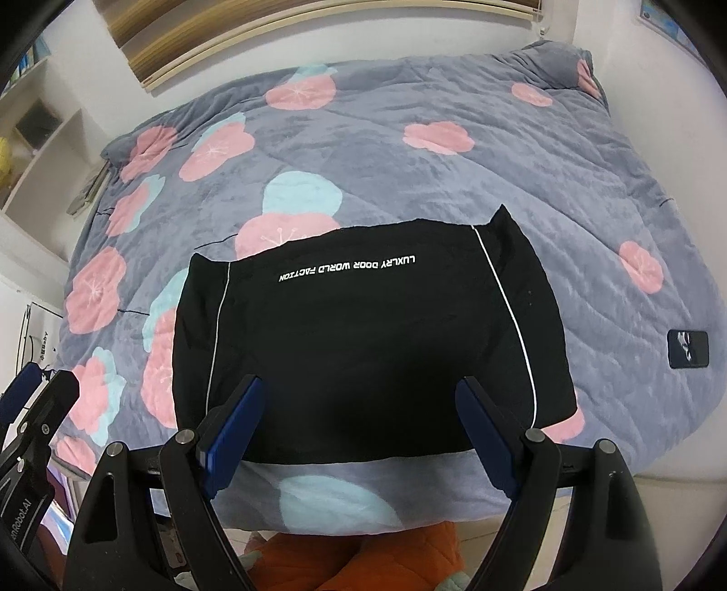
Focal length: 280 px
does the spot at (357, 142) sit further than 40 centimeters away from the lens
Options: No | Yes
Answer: Yes
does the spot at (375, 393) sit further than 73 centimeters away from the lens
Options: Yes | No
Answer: No
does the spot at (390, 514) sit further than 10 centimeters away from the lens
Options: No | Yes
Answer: Yes
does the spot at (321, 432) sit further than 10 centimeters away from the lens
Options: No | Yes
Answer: Yes
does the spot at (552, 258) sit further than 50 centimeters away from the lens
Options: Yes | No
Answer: No
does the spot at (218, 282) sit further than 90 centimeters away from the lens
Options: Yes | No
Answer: No
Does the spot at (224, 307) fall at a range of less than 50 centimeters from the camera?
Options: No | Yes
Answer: Yes
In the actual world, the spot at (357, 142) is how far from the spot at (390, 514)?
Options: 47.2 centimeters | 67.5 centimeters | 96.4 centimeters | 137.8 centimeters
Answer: 67.5 centimeters
